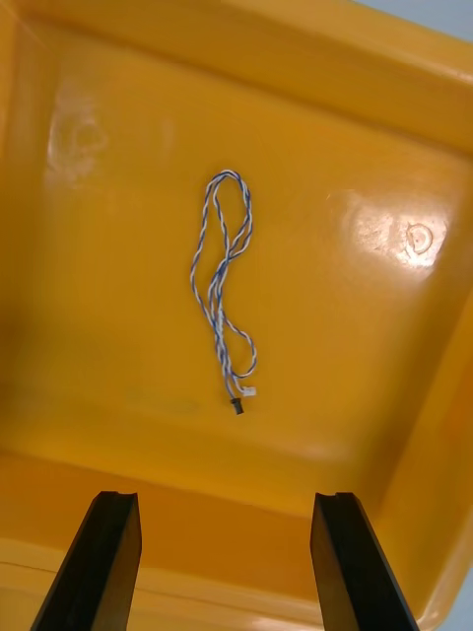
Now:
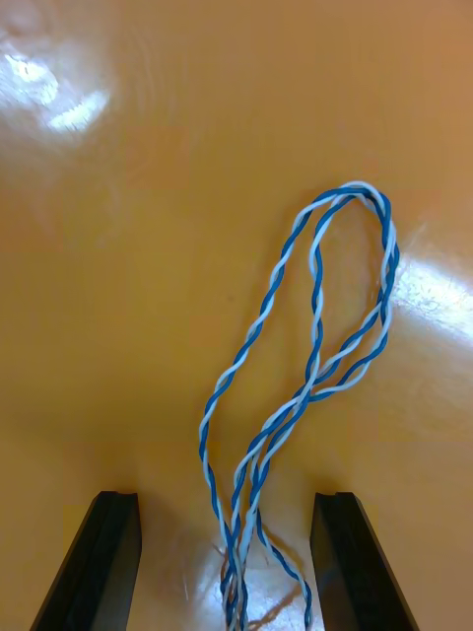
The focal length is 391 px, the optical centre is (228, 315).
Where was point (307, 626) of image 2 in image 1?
[255, 356]
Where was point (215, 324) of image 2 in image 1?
[186, 236]
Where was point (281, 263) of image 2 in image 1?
[205, 206]
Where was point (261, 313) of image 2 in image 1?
[203, 227]
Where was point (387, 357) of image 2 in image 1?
[256, 233]
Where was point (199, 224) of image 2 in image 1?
[171, 198]
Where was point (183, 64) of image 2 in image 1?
[152, 140]
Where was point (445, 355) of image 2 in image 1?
[279, 227]
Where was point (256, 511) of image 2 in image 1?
[222, 309]
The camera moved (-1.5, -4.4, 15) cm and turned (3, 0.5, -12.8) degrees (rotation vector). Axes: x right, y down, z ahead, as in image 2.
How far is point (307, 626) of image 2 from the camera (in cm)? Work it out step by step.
In image 1: (255, 356)
Lens distortion: too large to triangulate
Depth ~ 10.9 cm
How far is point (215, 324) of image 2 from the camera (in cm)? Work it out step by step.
In image 1: (186, 236)
Lens distortion: small
Without the rotation = (186, 236) rotated by (-3, -0.5, 12.8) degrees = (199, 249)
Shift in y = 249 - 324 = -75 px
Pixels from centre = 249 - 315 = -66 px
Depth = (focal length * move down - pixels from centre * move ahead) / shift = (391 * (-4.4) - (-66) * 15) / (-75) = (-1720.4 - (-990)) / (-75) = -730.4 / (-75) = 9.7 cm
